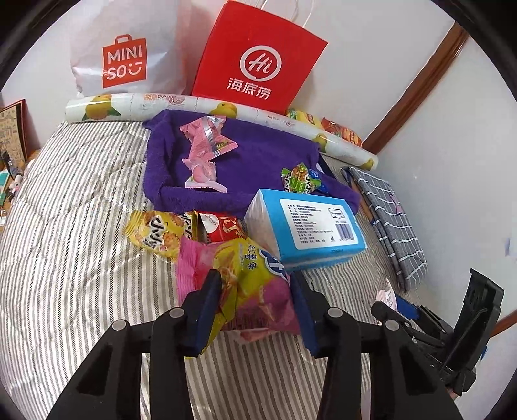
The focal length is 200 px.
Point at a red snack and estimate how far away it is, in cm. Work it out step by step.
Pixel: (223, 228)
Endpoints: (203, 228), (238, 222)
Size in the image = sqrt((238 - 203)**2 + (228 - 222)**2) = 36 px
Physical size ~ 4.0 cm
Distance = focal length * physical size / size in the image = 200 * 4.0 / 36 = 22.2 cm
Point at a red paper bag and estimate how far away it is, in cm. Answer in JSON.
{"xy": [258, 58], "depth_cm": 29.0}
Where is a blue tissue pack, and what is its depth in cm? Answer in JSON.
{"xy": [307, 223], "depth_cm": 22.2}
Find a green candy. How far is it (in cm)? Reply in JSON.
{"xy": [299, 178], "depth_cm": 29.0}
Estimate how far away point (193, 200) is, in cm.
21.1
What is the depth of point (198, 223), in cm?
21.4
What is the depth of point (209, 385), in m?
0.138
